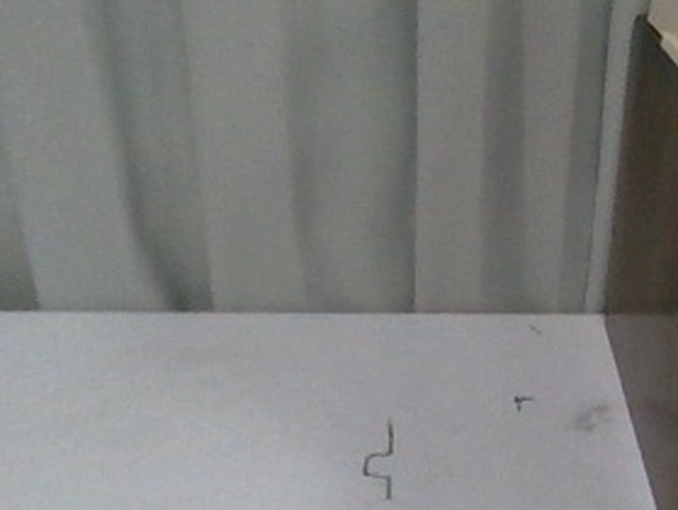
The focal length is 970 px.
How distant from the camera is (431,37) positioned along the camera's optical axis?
597 mm

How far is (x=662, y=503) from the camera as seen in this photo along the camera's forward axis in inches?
18.26

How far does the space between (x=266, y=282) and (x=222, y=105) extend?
12.8cm

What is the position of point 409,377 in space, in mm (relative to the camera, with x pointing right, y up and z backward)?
(46, -80, -628)

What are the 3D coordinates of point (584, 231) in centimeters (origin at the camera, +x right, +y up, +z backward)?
(16.7, 1.6, -64.8)

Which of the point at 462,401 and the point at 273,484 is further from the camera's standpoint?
the point at 462,401

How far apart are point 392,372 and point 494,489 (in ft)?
0.46

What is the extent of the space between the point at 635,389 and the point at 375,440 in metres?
0.16

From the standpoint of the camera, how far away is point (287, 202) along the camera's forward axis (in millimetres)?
658

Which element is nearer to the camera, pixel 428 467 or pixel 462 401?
pixel 428 467

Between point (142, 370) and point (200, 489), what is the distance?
14.1cm

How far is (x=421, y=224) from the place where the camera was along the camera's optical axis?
65.6cm

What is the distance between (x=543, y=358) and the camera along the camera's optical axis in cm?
64.0

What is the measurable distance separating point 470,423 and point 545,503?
0.09 metres

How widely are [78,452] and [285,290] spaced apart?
0.600 feet

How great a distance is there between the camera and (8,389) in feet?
2.11

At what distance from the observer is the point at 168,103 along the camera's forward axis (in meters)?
0.64

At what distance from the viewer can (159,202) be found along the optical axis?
2.215ft

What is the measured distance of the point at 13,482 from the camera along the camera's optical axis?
55.3 centimetres

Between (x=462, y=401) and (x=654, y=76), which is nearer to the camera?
(x=654, y=76)

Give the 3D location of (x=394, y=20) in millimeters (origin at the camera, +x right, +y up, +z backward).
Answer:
(35, 141, -604)
